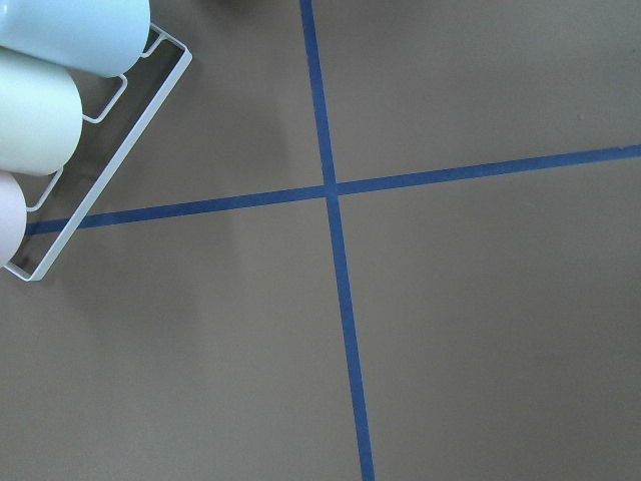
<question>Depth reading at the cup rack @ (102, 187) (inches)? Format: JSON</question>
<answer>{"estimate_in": 14.6}</answer>
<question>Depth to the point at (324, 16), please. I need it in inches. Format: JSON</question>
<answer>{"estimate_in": 14.8}</answer>
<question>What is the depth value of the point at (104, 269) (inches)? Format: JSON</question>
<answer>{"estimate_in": 14.6}</answer>
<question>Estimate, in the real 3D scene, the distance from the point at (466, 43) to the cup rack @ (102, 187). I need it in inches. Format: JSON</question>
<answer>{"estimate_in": 12.3}</answer>
